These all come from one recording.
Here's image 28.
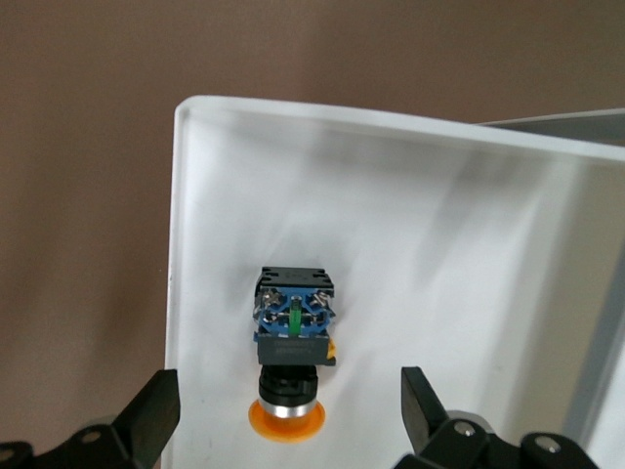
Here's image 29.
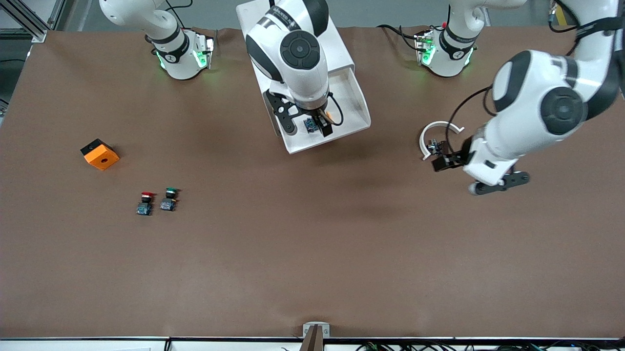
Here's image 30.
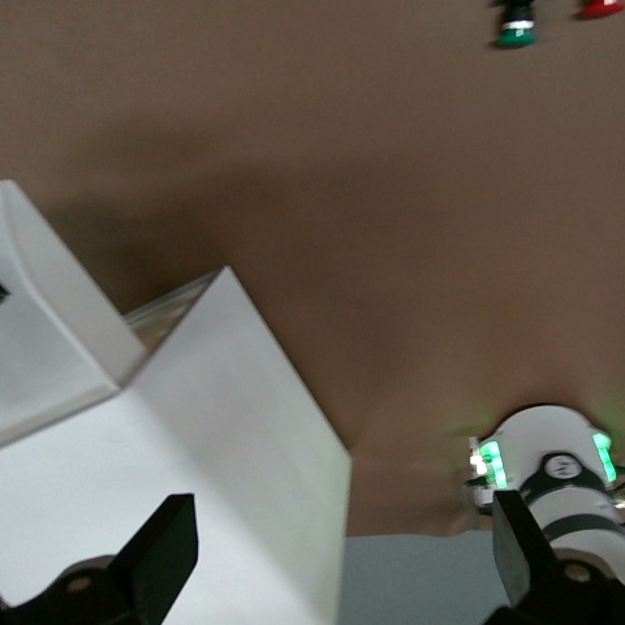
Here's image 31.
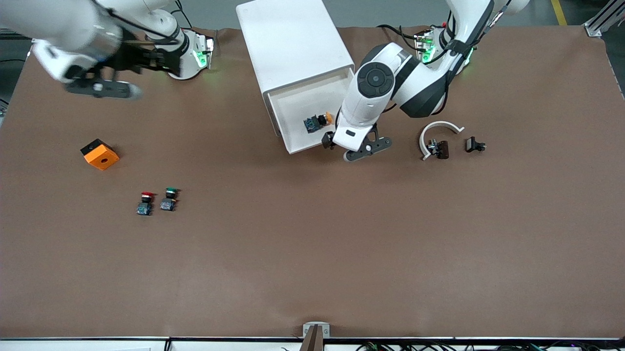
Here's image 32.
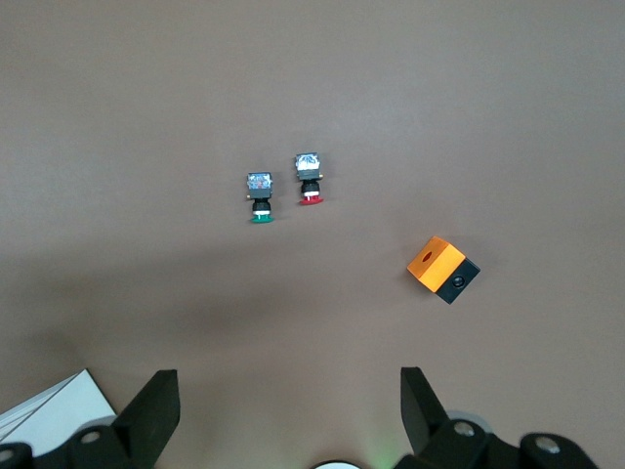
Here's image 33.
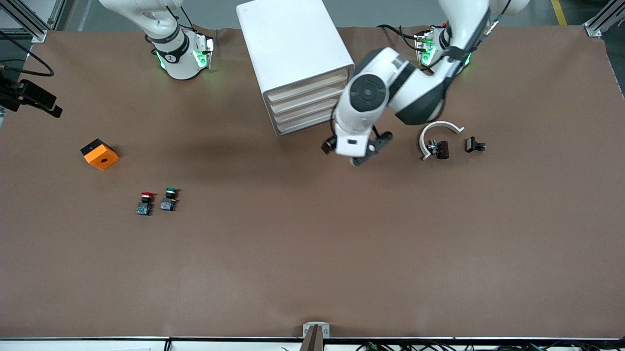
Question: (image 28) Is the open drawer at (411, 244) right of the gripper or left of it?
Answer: right

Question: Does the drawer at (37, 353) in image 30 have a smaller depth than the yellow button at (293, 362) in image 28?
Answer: no

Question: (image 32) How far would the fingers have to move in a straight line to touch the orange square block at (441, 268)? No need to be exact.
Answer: 0.45 metres

